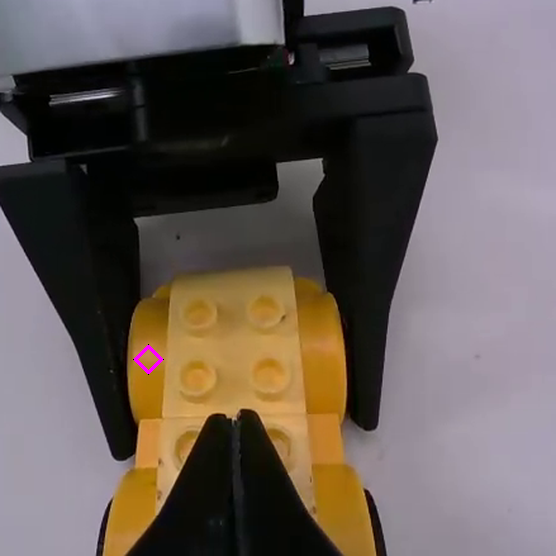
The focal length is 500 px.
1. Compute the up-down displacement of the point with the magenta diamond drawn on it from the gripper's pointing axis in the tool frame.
Up 1 millimetre.
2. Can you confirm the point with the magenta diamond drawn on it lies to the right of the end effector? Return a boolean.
False
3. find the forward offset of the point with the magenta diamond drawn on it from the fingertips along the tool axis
24 millimetres.
